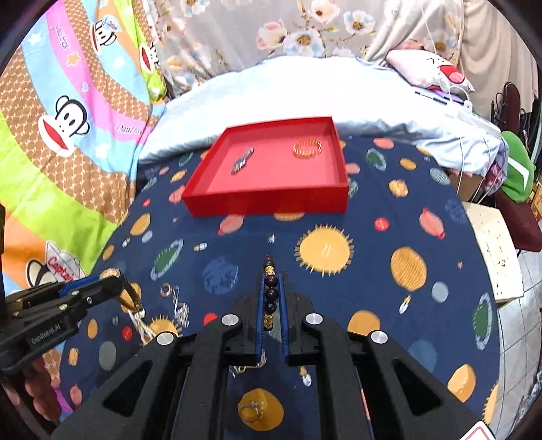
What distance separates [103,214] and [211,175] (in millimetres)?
316

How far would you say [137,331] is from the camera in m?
0.216

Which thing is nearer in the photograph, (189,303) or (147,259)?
(189,303)

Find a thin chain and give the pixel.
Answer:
[181, 310]

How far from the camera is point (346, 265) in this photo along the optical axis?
0.754 ft

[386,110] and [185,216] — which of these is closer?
[185,216]

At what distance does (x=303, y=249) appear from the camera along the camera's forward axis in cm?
25.5

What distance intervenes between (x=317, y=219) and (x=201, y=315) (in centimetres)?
19.4

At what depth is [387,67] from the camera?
73.7 centimetres

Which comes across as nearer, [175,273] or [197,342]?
[197,342]

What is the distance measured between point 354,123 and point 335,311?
40.1cm

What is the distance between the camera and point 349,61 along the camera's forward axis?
2.620 ft

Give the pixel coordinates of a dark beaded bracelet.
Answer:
(270, 290)

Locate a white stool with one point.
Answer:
[494, 250]

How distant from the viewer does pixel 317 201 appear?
0.877 ft

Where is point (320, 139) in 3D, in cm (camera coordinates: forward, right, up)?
(41.3, 10.2, 18.8)

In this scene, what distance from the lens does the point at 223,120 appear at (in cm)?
50.4

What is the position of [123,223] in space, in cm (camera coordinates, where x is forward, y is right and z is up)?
(37.4, -32.5, 0.9)

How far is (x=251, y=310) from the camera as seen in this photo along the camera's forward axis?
0.290 feet

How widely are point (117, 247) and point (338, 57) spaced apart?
4.211ft
